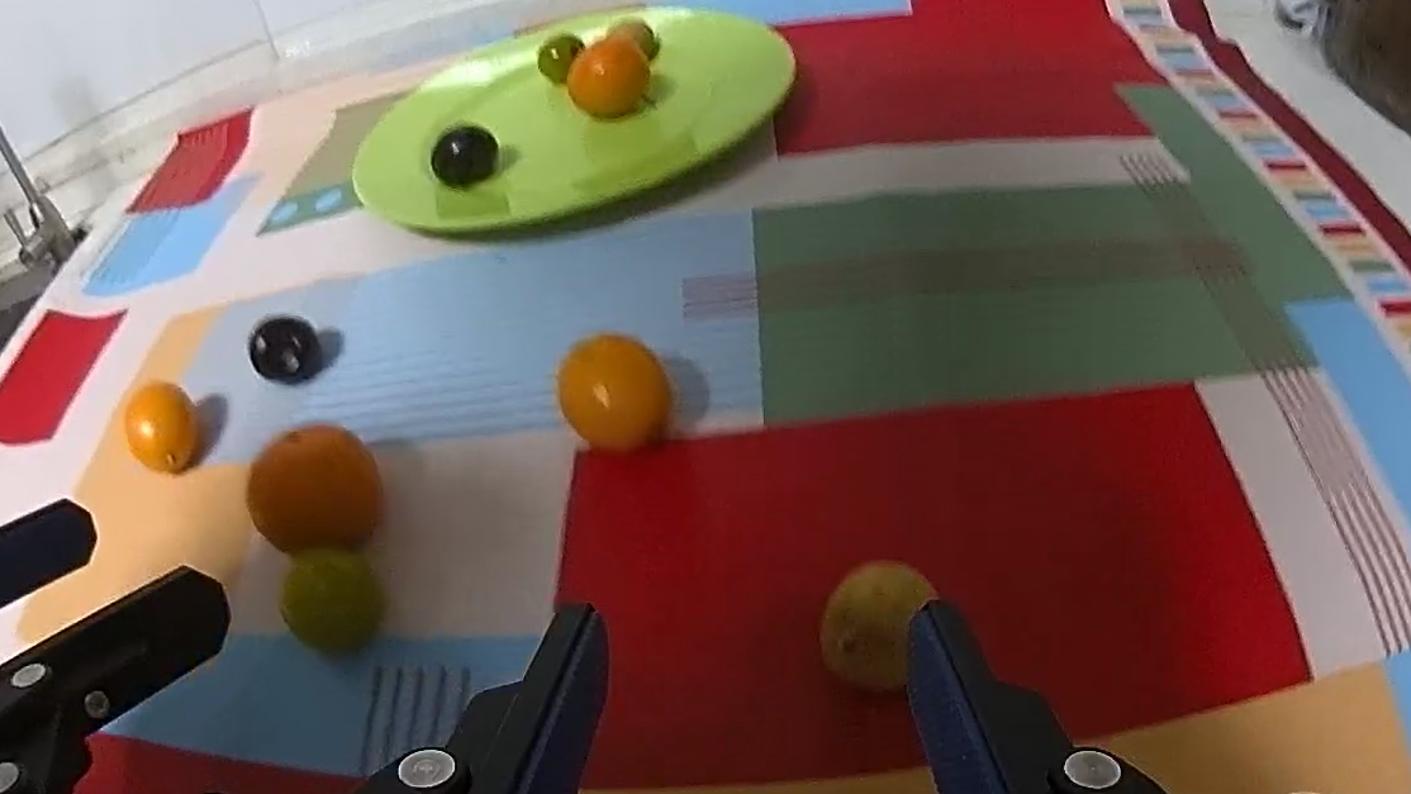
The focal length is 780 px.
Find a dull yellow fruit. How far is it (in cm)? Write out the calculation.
Pixel: (875, 599)
Edge pixels: (852, 684), (893, 562)
Apparent size = √((893 − 852)² + (684 − 562)²) = 129 px
Actual size ≈ 2.7 cm
Depth = focal length × actual size ÷ apparent size = 780 × 2.7 ÷ 129 = 16.3 cm
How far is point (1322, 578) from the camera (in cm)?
16.4
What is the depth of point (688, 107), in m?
0.344
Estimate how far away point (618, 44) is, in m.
0.333
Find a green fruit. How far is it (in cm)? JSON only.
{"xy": [335, 599], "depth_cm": 17.3}
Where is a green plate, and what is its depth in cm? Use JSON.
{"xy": [721, 67], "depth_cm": 36.0}
